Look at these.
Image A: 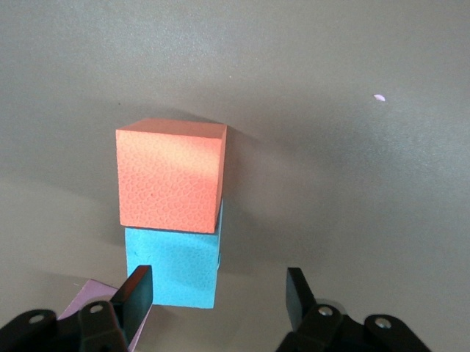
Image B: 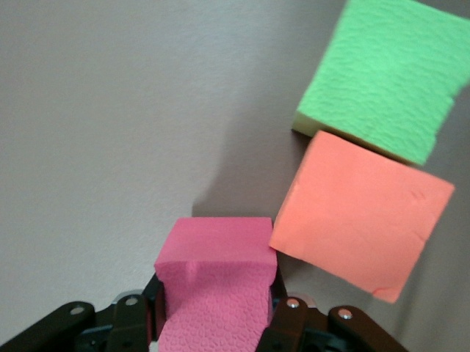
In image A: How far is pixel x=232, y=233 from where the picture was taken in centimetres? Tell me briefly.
Maybe 24.5cm.

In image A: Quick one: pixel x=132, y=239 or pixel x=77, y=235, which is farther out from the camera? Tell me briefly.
Pixel x=77, y=235 is deeper.

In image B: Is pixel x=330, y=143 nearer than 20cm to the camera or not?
yes

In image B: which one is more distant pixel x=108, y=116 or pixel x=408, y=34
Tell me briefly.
I'd go with pixel x=108, y=116.

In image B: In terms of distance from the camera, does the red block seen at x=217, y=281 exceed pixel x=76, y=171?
no

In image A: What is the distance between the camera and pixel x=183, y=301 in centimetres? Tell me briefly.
The camera is 19.5cm from pixel x=183, y=301.

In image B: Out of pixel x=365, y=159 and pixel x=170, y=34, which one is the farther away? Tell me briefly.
Looks like pixel x=170, y=34.

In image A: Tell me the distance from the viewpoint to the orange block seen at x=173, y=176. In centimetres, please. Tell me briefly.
The orange block seen at x=173, y=176 sits about 16.5cm away.

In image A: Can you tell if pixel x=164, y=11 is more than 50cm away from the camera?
no

